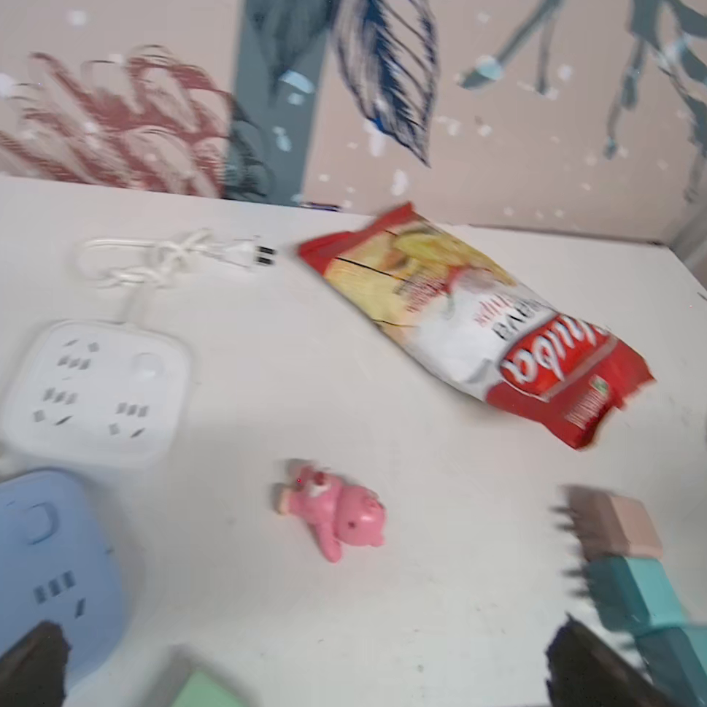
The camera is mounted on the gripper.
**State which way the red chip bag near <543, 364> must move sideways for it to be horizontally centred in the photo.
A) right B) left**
B) left

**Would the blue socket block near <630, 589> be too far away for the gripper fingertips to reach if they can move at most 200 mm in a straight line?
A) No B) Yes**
B) Yes

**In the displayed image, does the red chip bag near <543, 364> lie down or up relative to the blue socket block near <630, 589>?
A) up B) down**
A) up

